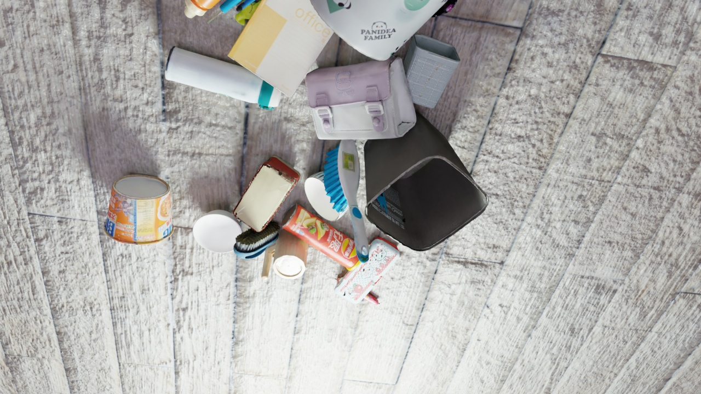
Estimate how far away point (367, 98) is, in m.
0.932
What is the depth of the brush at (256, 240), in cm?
120.0
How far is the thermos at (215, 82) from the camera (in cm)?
100.8
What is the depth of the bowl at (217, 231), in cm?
121.4
